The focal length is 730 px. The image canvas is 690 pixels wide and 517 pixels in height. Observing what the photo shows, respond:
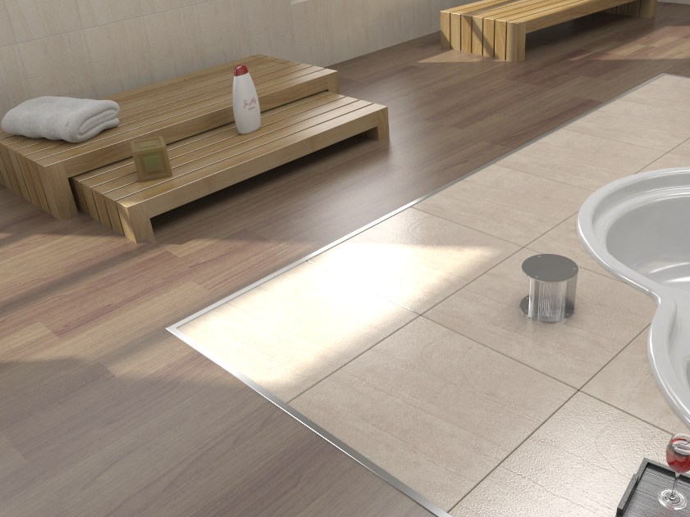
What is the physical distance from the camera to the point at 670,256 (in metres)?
2.78

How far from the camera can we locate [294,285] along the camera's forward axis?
2.23 m

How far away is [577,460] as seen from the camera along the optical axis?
1.51 meters

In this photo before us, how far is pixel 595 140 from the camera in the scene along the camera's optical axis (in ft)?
10.0

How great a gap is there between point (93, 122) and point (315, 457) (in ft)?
6.06

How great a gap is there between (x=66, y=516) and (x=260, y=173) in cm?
161

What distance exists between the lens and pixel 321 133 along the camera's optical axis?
3.00 m

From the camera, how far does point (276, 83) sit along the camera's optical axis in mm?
3379

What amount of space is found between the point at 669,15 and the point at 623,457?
4305 mm

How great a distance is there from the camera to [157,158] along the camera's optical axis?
2658 mm

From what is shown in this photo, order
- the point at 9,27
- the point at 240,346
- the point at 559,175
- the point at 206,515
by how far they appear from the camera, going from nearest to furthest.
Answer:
the point at 206,515
the point at 240,346
the point at 559,175
the point at 9,27

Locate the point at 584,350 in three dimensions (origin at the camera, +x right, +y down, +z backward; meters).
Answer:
(0.61, 0.23, -1.83)

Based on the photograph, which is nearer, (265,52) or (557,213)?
(557,213)

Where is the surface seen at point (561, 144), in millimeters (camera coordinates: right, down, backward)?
(915, -482, -3046)

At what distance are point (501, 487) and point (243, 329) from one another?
2.87 ft

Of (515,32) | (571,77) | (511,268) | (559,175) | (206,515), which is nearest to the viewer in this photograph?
(206,515)

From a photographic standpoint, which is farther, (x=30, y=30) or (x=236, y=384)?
(x=30, y=30)

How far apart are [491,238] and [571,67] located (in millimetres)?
2062

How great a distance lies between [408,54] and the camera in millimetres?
4520

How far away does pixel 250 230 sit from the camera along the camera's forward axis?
258 centimetres

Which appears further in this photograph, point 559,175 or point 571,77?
point 571,77

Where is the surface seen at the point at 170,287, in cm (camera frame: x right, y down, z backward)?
(-54, 9, -228)

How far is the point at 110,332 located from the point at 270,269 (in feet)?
1.71
